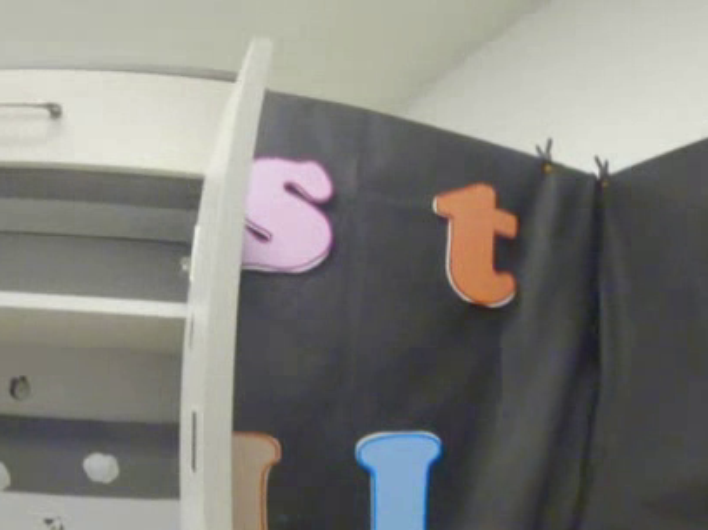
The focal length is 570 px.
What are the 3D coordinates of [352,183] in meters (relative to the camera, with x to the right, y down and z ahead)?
(-0.005, -0.182, 1.075)

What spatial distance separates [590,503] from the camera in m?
1.031

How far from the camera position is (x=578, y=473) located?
1064 millimetres

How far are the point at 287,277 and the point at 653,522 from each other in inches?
35.28

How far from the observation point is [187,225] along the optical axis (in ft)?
2.439

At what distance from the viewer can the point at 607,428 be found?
1070 millimetres

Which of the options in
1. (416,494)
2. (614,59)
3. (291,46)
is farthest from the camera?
(291,46)

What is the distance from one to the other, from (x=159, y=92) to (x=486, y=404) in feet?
2.819

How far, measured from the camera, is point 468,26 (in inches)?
101.41

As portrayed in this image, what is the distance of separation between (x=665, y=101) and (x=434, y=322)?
118.2cm

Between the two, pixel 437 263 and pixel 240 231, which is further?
pixel 437 263

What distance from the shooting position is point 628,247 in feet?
3.913

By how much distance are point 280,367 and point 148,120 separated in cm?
50.3

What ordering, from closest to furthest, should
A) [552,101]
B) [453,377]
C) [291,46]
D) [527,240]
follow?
[453,377] → [527,240] → [552,101] → [291,46]

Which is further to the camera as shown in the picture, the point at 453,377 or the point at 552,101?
the point at 552,101

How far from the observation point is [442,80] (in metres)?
2.963

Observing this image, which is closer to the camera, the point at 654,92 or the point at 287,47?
the point at 654,92

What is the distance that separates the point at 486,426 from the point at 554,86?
1.648 m

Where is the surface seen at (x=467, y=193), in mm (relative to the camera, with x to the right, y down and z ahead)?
(240, -181, 1183)

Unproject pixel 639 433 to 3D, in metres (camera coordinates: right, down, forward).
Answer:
(0.593, 0.378, 0.991)

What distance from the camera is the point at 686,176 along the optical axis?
108.8 cm

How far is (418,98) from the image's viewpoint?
10.458 feet

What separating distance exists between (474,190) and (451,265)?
220 mm
